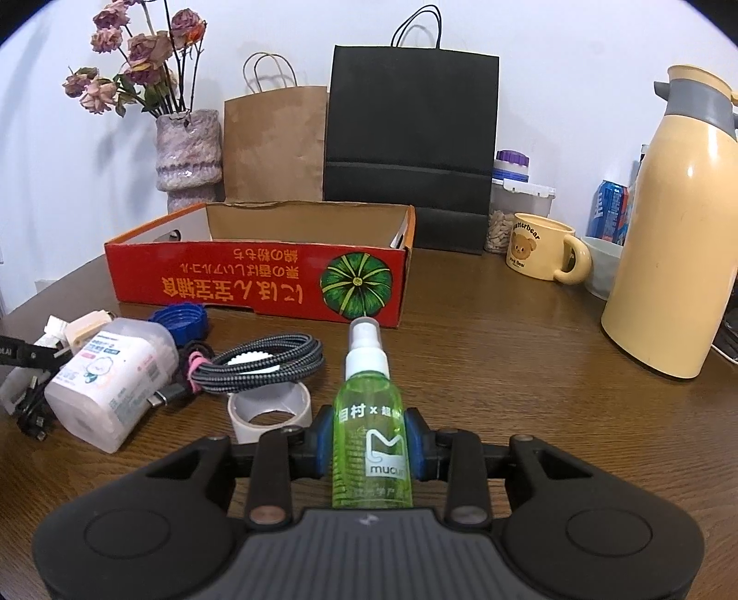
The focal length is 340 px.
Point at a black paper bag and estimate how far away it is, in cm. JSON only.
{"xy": [411, 126], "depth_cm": 43.6}
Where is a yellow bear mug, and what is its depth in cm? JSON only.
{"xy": [542, 246], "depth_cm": 41.5}
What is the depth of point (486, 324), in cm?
31.2
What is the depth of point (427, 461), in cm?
9.3
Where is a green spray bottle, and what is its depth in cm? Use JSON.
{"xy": [370, 440], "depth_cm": 11.6}
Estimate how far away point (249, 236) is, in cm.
49.9
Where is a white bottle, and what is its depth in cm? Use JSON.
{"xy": [98, 396], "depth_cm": 13.9}
